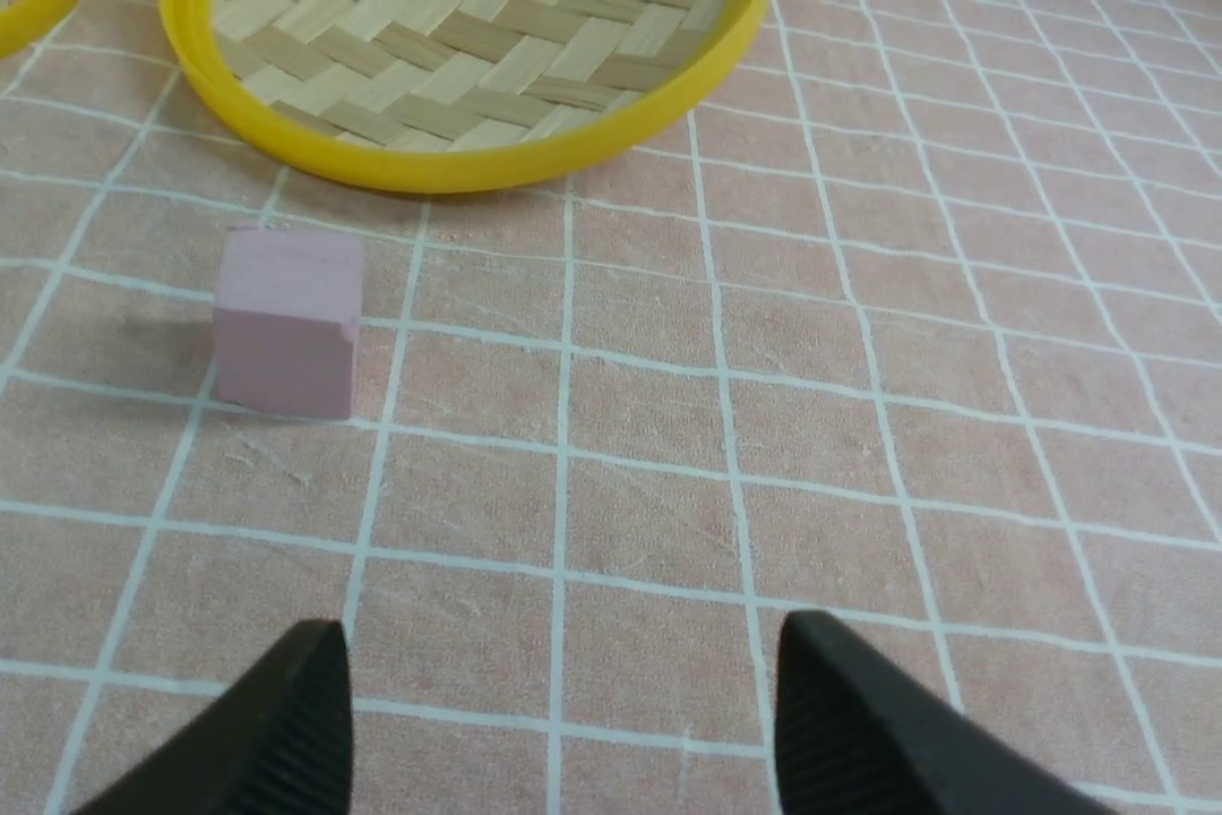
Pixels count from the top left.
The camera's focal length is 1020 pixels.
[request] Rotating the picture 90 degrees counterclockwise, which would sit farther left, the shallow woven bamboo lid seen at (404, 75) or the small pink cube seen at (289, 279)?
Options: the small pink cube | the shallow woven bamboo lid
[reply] the shallow woven bamboo lid
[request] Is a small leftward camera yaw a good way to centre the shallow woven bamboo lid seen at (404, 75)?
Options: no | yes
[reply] yes
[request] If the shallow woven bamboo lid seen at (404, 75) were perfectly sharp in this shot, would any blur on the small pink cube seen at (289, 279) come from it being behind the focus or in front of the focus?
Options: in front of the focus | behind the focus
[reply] in front of the focus
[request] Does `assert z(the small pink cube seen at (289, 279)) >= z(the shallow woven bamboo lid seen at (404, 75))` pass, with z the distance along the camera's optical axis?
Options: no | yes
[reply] no
